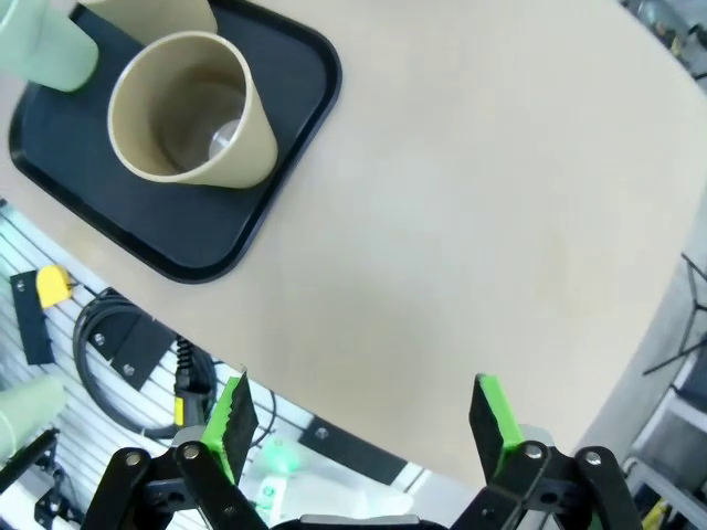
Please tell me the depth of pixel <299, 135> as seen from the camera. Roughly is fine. approx. 34 cm
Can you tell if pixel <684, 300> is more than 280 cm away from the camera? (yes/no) no
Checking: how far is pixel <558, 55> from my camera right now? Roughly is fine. approx. 35 cm
